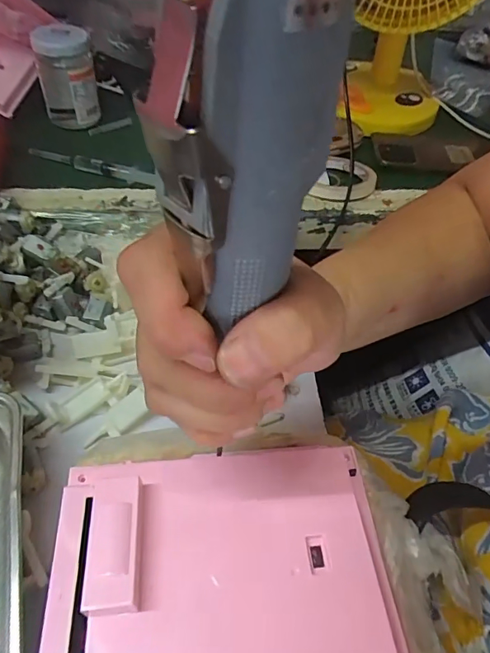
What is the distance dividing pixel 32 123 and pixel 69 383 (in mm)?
373

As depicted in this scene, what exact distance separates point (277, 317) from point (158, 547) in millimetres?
145

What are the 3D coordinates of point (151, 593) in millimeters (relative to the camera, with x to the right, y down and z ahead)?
(-42, 120, 213)

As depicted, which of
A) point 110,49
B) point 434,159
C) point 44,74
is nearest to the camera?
point 44,74

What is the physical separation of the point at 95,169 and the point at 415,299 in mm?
389

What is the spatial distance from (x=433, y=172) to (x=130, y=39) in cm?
47.7

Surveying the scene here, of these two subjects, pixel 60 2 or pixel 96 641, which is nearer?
pixel 96 641

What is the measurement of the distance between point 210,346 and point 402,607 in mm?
171

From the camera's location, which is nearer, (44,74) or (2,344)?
(2,344)

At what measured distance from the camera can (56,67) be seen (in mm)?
513

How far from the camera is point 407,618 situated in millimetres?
222

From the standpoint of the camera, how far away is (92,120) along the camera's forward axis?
1.858ft

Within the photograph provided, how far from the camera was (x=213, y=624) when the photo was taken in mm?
205

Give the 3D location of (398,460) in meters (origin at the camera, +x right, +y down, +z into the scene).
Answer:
(0.125, 0.109, 0.384)

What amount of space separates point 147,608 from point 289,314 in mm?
155

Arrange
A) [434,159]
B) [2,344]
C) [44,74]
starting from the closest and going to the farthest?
[2,344]
[44,74]
[434,159]

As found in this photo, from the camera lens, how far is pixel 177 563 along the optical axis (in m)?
0.221

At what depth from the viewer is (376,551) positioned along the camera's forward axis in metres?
0.232

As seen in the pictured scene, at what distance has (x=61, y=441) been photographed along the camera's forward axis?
31.7 cm

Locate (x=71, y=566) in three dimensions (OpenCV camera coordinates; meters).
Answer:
(-0.080, 0.111, 0.218)

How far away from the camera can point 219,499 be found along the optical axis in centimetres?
24.0

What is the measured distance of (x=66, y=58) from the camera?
20.18 inches

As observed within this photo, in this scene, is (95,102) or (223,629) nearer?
(223,629)
